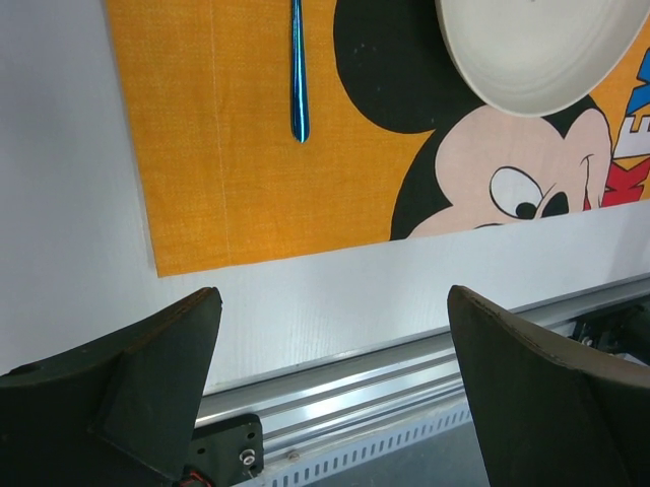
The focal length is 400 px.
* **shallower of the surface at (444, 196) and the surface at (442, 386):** the surface at (444, 196)
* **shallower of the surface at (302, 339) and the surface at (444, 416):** the surface at (302, 339)
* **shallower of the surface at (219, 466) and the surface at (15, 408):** the surface at (15, 408)
